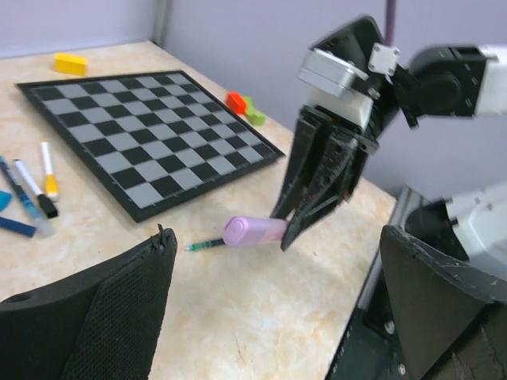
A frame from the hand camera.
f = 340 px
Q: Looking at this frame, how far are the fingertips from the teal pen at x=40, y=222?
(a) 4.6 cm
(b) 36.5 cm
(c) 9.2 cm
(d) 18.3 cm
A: b
